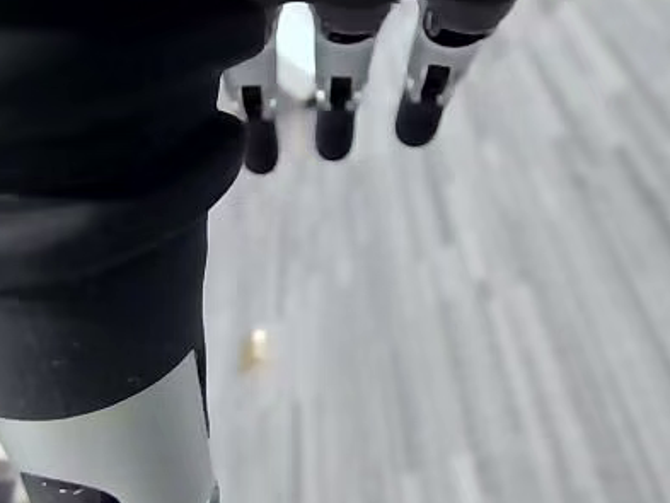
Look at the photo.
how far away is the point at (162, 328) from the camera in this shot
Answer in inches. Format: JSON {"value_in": 3}
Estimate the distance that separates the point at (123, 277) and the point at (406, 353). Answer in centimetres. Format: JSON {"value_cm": 96}
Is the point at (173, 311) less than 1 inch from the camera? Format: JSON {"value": false}
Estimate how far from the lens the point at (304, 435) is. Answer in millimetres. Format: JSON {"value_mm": 1144}
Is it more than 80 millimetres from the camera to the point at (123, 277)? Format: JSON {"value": false}
